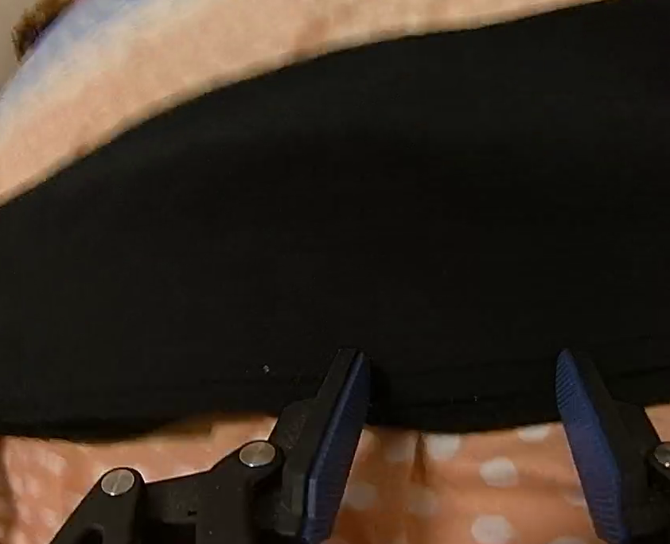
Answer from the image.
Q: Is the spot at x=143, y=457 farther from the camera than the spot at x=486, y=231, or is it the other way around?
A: the spot at x=143, y=457
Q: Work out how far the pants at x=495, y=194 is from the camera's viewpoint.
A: 12.8cm
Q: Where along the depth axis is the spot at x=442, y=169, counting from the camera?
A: 13.7cm
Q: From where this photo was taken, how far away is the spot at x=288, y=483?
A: 7.6cm
